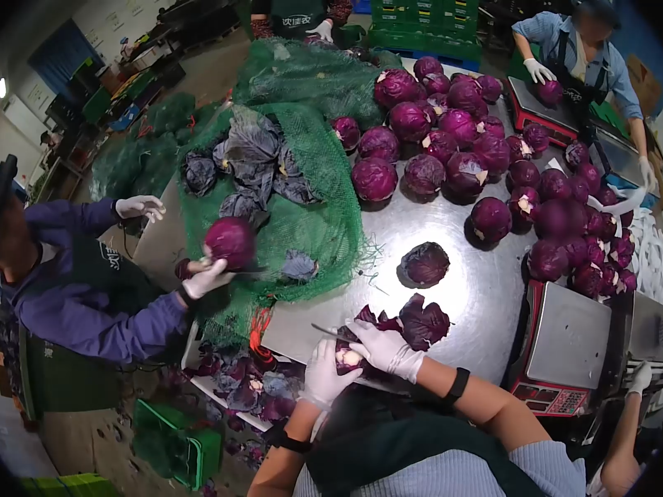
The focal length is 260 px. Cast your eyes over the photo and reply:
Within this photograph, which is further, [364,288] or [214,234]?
[364,288]

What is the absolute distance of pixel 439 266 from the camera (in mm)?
566

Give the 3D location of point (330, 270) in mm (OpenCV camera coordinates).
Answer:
(-2, 50, 576)

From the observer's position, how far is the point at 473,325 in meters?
0.518

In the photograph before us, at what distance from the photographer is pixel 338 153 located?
0.613 meters

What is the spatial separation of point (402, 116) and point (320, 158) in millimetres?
244

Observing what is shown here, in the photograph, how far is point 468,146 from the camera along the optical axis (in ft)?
2.108

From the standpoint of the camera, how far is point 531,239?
0.555 m

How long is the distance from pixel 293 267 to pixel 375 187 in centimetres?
28.3

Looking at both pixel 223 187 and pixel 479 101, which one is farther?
pixel 223 187

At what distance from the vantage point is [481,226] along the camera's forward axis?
0.526 m

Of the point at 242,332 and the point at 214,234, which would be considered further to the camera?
the point at 242,332

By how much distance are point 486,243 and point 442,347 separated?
27.5 centimetres

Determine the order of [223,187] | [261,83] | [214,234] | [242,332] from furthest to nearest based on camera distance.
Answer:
1. [223,187]
2. [261,83]
3. [242,332]
4. [214,234]

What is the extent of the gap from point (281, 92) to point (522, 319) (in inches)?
37.60

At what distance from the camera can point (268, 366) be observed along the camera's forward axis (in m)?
0.753

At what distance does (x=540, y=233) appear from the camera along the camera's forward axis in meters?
0.551

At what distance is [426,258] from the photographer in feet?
1.916

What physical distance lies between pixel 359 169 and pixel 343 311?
0.343 m

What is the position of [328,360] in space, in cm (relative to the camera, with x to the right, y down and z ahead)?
(-0.5, 20.7, 43.7)

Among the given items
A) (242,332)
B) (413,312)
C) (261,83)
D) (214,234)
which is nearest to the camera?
(214,234)

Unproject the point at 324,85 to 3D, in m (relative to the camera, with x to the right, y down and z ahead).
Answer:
(-0.020, -0.527, 0.701)

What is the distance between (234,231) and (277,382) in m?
0.556
